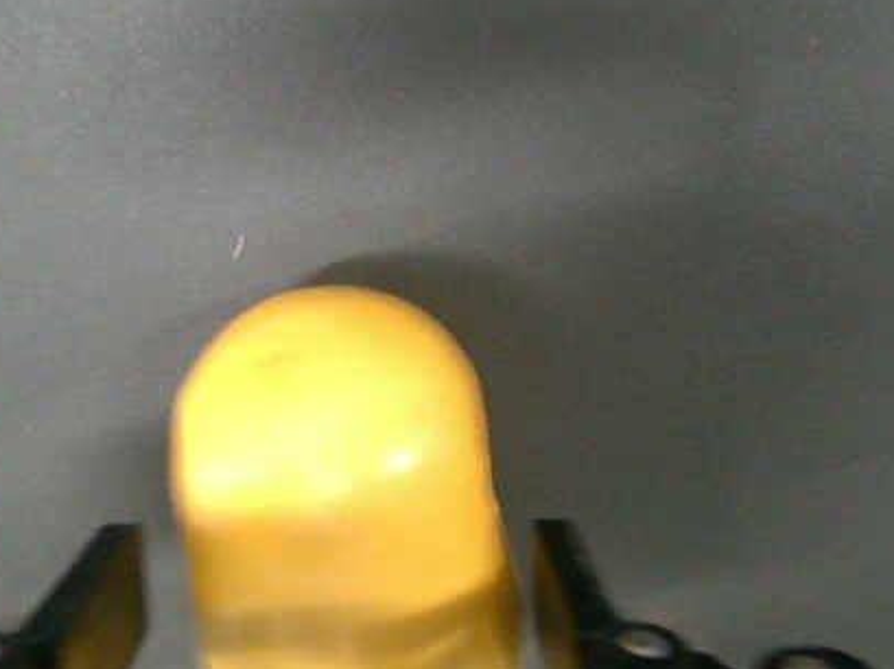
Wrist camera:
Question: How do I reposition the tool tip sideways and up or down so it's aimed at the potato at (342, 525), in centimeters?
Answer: Move 0.3 centimetres to the right and 2.8 centimetres up.

